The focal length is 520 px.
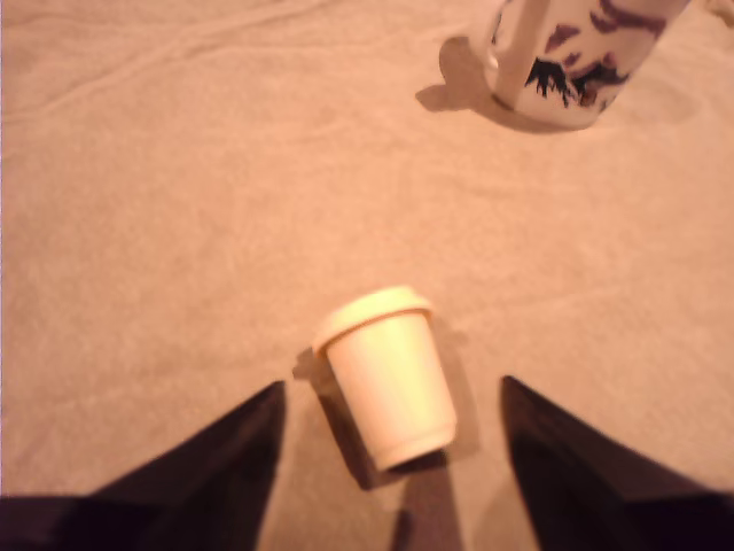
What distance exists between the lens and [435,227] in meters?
0.20

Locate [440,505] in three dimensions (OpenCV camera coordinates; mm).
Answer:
(19, 61, 140)

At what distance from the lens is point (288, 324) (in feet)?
0.53

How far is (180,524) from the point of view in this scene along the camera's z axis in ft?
0.25

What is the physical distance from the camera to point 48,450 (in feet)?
0.42

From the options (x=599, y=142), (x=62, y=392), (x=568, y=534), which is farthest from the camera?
(x=599, y=142)

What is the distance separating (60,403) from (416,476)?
0.315 ft

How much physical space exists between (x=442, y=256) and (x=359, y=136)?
0.233ft

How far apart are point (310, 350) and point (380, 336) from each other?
0.104 feet

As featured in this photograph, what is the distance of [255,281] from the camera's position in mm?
170

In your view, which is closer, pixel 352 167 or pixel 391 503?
pixel 391 503

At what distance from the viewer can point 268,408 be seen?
0.366ft

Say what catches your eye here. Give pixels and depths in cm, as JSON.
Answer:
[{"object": "cream-yellow coffee capsule", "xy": [390, 374], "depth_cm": 13.3}]

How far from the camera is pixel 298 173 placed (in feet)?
0.67

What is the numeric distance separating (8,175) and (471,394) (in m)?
0.17

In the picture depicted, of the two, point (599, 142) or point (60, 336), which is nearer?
point (60, 336)

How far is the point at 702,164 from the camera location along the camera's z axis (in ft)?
0.89

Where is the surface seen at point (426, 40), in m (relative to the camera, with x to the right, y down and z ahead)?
(0.031, -0.132, 0.288)
